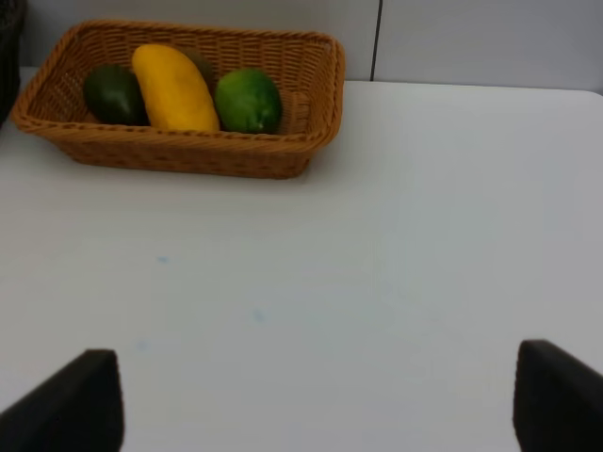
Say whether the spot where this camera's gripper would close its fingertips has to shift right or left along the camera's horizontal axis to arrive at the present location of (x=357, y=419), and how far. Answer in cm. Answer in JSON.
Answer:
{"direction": "right", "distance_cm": 3.4}

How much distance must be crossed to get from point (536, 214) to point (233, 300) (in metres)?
0.283

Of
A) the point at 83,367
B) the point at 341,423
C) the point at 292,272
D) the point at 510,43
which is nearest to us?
the point at 83,367

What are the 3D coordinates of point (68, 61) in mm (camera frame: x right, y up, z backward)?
(-229, 166, -567)

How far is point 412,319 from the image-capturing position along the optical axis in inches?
17.15

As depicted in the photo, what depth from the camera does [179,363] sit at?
40.6 cm

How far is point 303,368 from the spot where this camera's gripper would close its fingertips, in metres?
0.293

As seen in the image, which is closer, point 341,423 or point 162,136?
point 341,423

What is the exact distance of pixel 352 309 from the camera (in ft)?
1.447

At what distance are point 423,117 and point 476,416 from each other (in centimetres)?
34.0

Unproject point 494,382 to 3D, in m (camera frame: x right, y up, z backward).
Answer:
(0.136, -0.107, -0.400)

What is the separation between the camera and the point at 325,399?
0.389 meters

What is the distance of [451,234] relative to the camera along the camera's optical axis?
49.8 cm

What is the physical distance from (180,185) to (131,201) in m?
0.047

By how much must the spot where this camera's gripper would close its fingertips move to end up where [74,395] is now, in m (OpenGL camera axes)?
(-0.045, 0.000, 0.016)

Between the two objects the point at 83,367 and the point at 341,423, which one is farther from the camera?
the point at 341,423

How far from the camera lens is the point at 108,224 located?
0.500 metres

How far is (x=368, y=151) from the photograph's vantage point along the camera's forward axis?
22.66 inches

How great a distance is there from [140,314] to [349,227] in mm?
190

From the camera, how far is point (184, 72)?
0.530m

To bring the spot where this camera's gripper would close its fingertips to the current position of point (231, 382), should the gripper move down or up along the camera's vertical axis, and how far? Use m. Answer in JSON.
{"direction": "down", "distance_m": 0.076}

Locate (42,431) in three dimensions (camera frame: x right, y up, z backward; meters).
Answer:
(-0.042, -0.033, -0.094)

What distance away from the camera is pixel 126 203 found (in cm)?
51.9

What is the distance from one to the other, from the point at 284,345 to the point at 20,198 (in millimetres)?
288

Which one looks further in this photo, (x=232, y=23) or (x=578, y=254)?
(x=232, y=23)

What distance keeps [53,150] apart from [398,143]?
346 millimetres

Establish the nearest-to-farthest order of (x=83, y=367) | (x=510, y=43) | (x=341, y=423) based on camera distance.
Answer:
(x=83, y=367)
(x=341, y=423)
(x=510, y=43)
